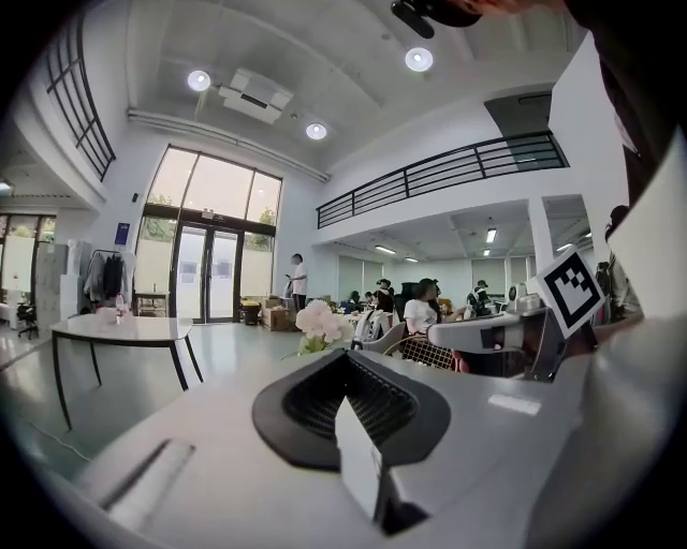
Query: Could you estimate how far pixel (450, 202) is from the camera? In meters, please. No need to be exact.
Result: ~2.63 m.
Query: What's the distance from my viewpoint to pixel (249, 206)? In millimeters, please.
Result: ~4168 mm.
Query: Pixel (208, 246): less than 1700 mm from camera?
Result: No.
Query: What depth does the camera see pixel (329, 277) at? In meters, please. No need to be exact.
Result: ~5.75 m.
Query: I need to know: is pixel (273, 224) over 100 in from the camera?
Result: Yes.
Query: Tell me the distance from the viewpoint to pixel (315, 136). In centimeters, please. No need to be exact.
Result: ~369 cm.
